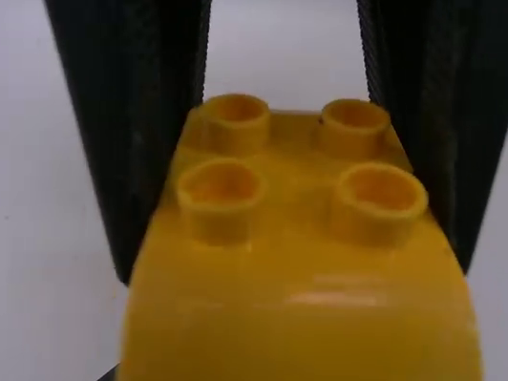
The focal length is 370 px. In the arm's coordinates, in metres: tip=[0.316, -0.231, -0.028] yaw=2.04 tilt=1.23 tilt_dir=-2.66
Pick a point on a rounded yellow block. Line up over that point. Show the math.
Rounded yellow block: at (297, 366)
Where the gripper would land: (278, 360)
Gap right in the image ≈ 0.004 m
Gap up in the image ≈ -0.028 m
Image right, in the arm's axes = (cos(yaw), sin(yaw)) = (cos(2.04), sin(2.04)) = (-0.452, 0.892)
Image up, in the arm's axes = (-sin(yaw), cos(yaw)) = (-0.892, -0.452)
Move = gap right · image right + gap up · image up = 0.004 · (-0.452, 0.892) + (-0.028) · (-0.892, -0.452) = (0.023, 0.016) m
New position = tip + move = (0.316, -0.231) + (0.023, 0.016) = (0.339, -0.215) m
Distance to move = √(0.023² + 0.016²) = 0.028 m
Already lined up (within 0.02 m)? 0.028 ≥ 0.02, so no
